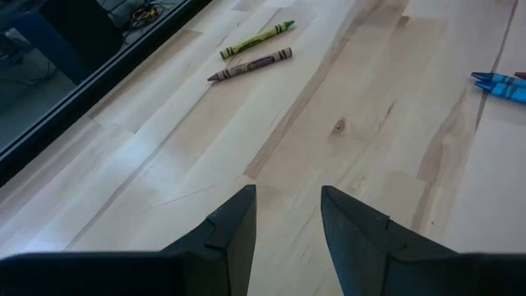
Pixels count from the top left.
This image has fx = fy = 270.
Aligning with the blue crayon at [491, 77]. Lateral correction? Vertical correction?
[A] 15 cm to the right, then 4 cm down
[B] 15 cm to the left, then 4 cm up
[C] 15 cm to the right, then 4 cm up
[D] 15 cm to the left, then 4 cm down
C

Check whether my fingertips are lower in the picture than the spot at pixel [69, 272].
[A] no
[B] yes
A

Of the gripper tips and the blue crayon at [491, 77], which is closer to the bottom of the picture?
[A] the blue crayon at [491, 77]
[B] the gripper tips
B

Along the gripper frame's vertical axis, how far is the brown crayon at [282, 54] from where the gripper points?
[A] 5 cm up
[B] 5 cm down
A

